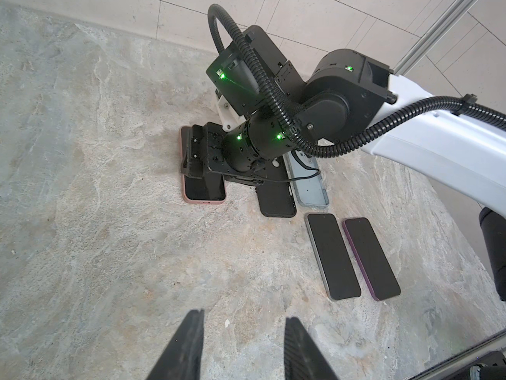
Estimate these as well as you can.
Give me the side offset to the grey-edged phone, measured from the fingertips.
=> Right 17.4 cm
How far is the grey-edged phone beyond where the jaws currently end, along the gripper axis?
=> 29.8 cm
